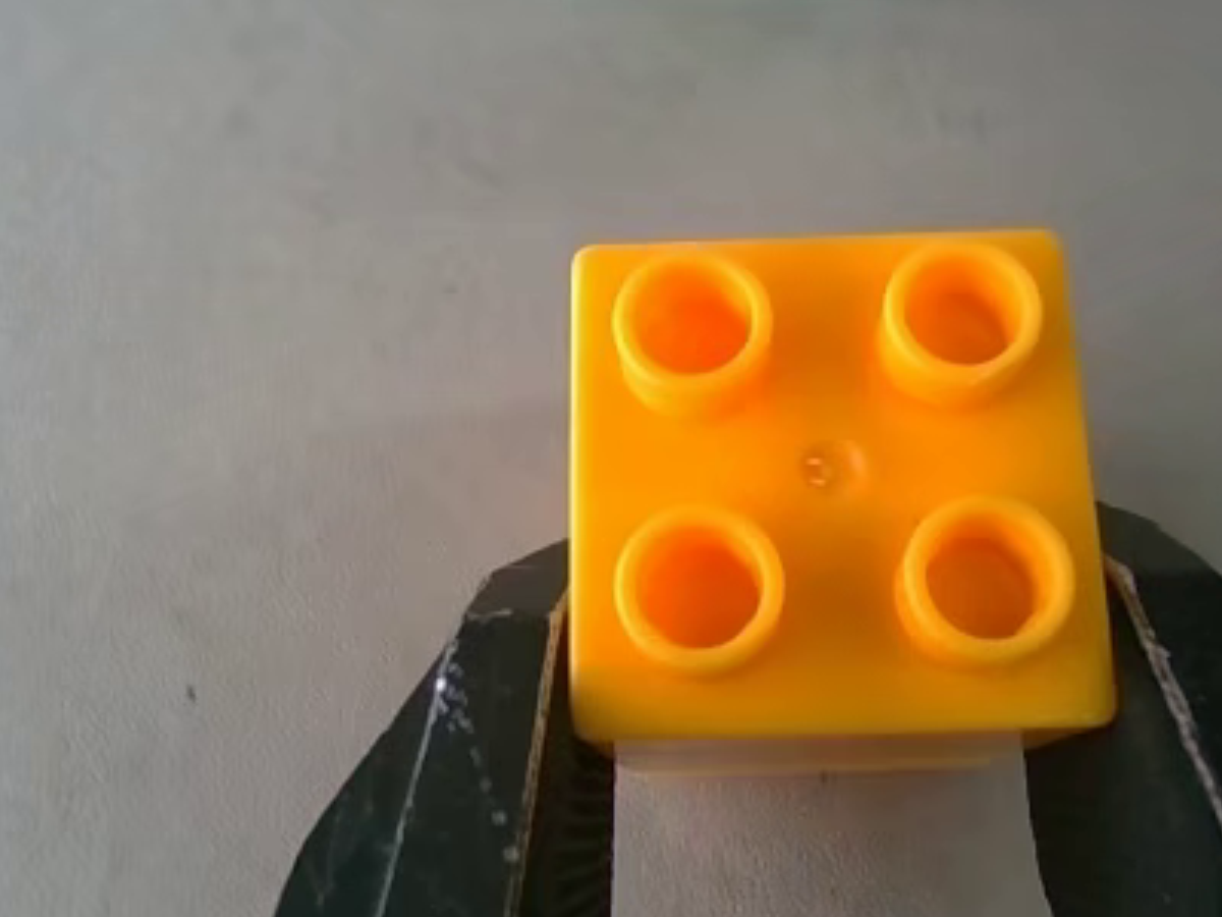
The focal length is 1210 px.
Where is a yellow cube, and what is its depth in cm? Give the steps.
Position in the image: (835, 563)
Edge pixels: (826, 241), (844, 766)
Apparent span = √((844 - 826)² + (766 - 241)²) = 525 px
True span ≈ 3.5 cm
Distance from the camera = focal length × true span / apparent span = 1210 × 3.5 / 525 = 8.1 cm
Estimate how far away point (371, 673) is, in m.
0.114
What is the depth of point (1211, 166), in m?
0.127
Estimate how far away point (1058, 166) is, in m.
0.128
